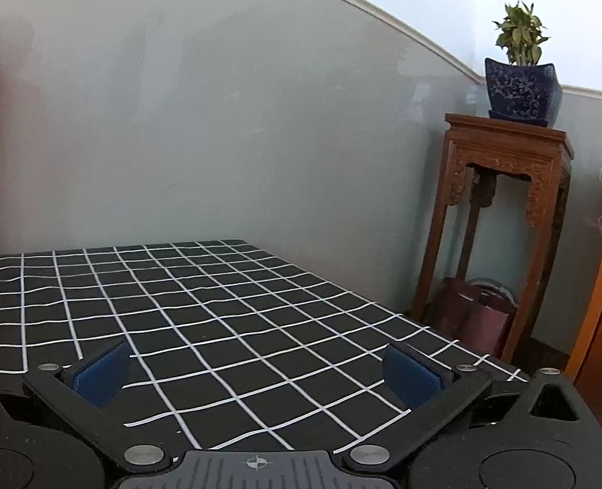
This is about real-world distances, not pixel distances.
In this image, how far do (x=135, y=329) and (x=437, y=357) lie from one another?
282 millimetres

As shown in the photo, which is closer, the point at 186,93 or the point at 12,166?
the point at 12,166

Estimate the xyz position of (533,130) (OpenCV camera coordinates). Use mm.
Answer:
(523, -250, 718)

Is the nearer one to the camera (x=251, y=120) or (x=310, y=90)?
(x=251, y=120)

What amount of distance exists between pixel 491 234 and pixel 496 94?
0.474 m

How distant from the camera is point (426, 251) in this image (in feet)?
3.124

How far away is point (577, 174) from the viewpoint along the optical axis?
927 mm

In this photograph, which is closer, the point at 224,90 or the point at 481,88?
the point at 224,90

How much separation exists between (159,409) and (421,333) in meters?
0.279

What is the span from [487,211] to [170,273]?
101.9 centimetres

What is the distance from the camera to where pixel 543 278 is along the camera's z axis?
94.3 cm

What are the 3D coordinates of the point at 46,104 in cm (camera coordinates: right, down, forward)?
(-34.6, -20.0, 42.3)

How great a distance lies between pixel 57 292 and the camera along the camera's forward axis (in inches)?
13.69

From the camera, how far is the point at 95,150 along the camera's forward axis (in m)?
0.489

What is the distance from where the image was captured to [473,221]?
1.129 m

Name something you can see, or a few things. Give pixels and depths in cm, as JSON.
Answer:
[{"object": "potted plant", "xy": [522, 91], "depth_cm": 76.9}]

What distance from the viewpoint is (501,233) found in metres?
1.116

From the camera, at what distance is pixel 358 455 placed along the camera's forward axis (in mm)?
57
